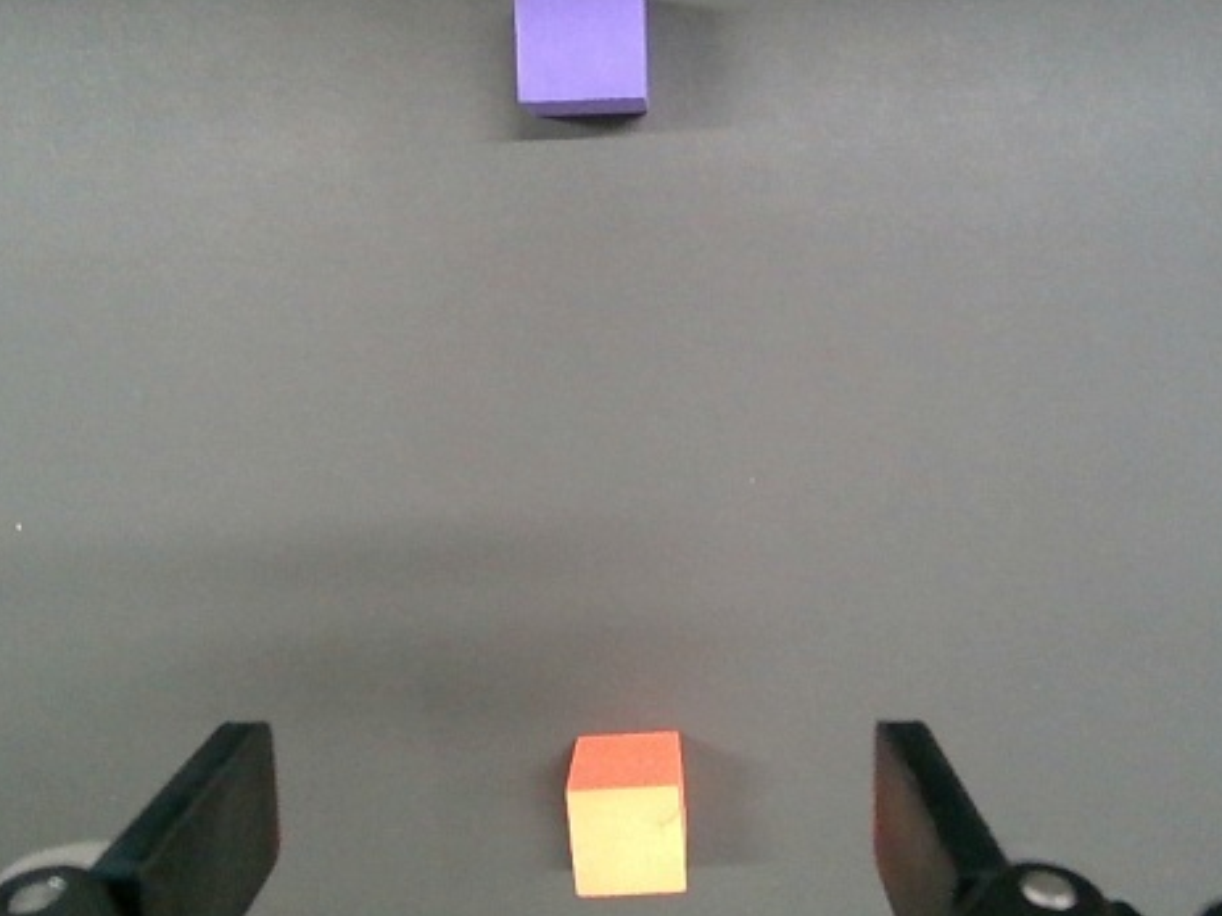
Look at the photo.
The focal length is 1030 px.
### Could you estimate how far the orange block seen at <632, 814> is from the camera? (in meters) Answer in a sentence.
In this image, the depth of the orange block seen at <632, 814> is roughly 0.551 meters.

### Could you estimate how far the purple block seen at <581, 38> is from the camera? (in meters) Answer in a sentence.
In this image, the depth of the purple block seen at <581, 38> is roughly 0.487 meters.

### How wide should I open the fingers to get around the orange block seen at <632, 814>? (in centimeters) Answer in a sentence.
The orange block seen at <632, 814> is approximately 6.4 centimeters in width.

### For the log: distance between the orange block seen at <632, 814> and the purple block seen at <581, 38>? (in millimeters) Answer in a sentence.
Measured in 3D, the distance from the orange block seen at <632, 814> to the purple block seen at <581, 38> is 403 millimeters.

